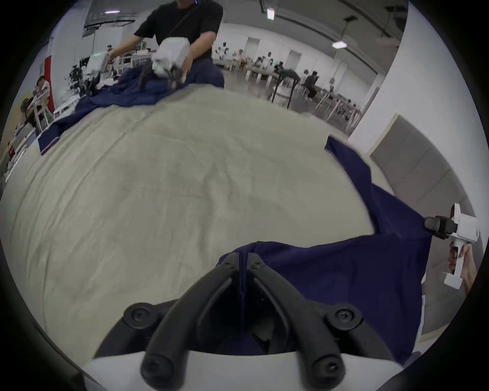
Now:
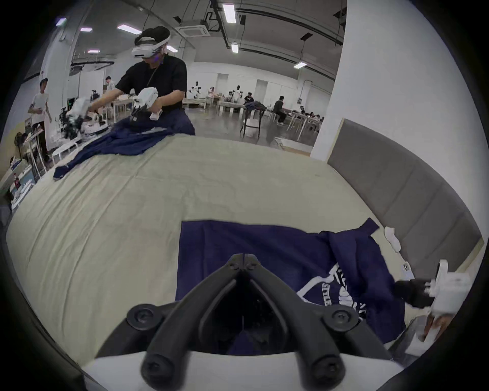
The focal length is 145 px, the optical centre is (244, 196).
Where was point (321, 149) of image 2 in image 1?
[364, 138]
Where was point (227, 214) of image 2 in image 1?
[284, 223]
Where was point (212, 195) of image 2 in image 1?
[255, 179]
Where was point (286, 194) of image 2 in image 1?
[347, 192]
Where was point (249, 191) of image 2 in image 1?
[307, 180]
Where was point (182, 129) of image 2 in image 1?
[209, 79]
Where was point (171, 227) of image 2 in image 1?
[181, 245]
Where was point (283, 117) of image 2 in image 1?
[313, 93]
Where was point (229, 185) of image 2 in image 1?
[279, 166]
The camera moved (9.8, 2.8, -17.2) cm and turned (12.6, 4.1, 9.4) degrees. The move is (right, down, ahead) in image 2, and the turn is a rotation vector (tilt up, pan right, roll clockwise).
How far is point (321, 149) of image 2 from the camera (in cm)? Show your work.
Match in image 1: (364, 138)
Lens distortion: too large to triangulate
Depth ≈ 128.0 cm
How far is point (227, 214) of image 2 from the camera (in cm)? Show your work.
Match in image 1: (284, 223)
Lens distortion: small
With the camera's turn undone = (284, 223) rotated by (-12.6, -4.1, -9.4) degrees = (282, 250)
Shift in x = 282 − 227 = 55 px
Pixels from centre = 282 − 244 = 38 px
Depth = (focal length × move right − pixels from centre × move ahead) / shift = (145 × 9.8 − 38 × (-17.2)) / 55 = (1421 − (-653.6)) / 55 = 2074.6 / 55 = 37.7 cm
